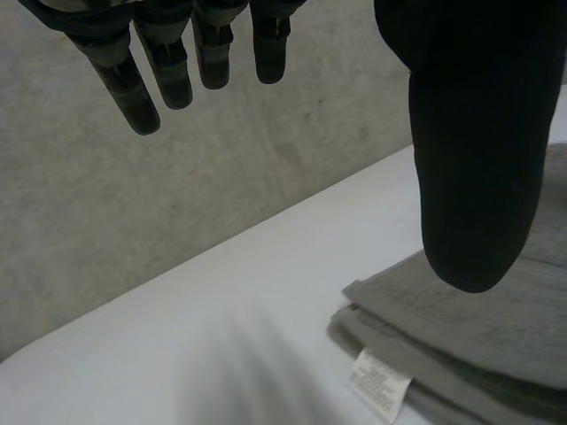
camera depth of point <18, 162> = 52.5 centimetres
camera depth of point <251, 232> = 65.5 centimetres
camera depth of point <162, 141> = 59.9 centimetres
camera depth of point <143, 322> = 47.1 centimetres
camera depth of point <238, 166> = 65.7 centimetres
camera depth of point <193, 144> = 62.0 centimetres
